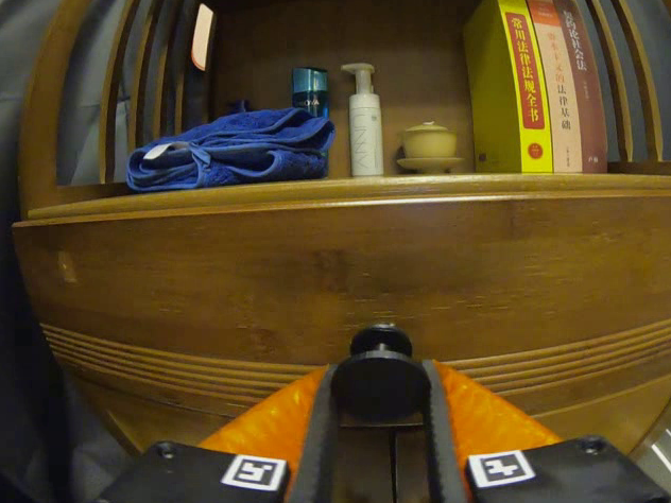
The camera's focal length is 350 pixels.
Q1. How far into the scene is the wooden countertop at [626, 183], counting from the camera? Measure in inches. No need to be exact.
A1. 5 inches

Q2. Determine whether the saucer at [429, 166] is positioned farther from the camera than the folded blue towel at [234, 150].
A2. Yes

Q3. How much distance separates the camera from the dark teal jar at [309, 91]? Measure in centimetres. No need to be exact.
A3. 43 centimetres

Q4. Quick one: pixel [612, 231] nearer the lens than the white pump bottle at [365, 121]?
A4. Yes

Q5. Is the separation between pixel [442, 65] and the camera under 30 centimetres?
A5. No

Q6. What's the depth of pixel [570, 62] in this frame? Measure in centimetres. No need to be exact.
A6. 29 centimetres

